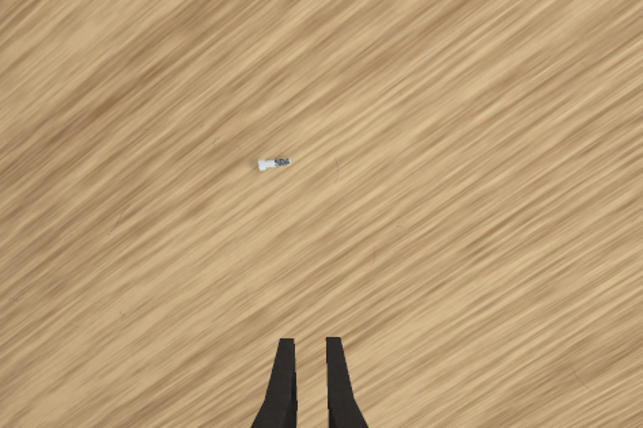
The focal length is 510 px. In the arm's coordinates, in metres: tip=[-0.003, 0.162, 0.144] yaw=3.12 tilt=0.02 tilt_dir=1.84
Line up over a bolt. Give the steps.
Bolt: pixel (272, 163)
Spot straight below the gripper: (311, 158)
Gap right in the image: about -0.026 m
Gap up in the image: about -0.002 m
Image right, in the arm's axes = (cos(yaw), sin(yaw)) = (cos(3.12), sin(3.12)) = (-1.000, 0.022)
Image up, in the arm's axes = (-sin(yaw), cos(yaw)) = (-0.022, -1.000)
Move = gap right * image right + gap up * image up = -0.026 * (-1.000, 0.022) + (-0.002) * (-0.022, -1.000) = (0.026, 0.001) m
Goal = tip + move = (-0.003, 0.162) + (0.026, 0.001) = (0.023, 0.163) m
Distance to move = sqrt(0.026^2 + 0.001^2) = 0.026 m
Lined up before the move (within 0.02 m)? 0.026 >= 0.02, so no
